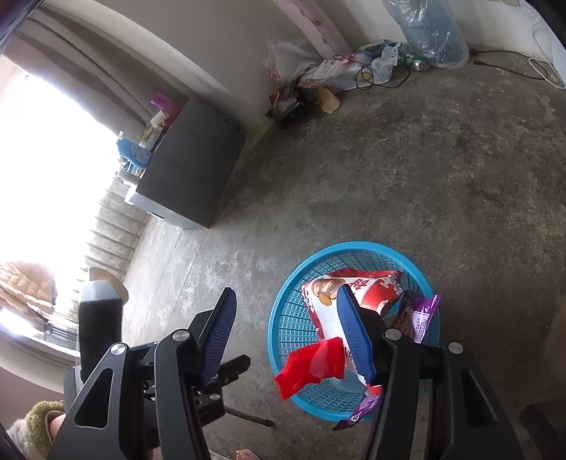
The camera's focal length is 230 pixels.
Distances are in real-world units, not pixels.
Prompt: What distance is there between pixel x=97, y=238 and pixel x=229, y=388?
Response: 222.0 cm

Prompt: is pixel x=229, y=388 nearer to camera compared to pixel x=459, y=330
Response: no

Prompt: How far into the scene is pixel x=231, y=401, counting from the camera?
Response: 54.5 cm

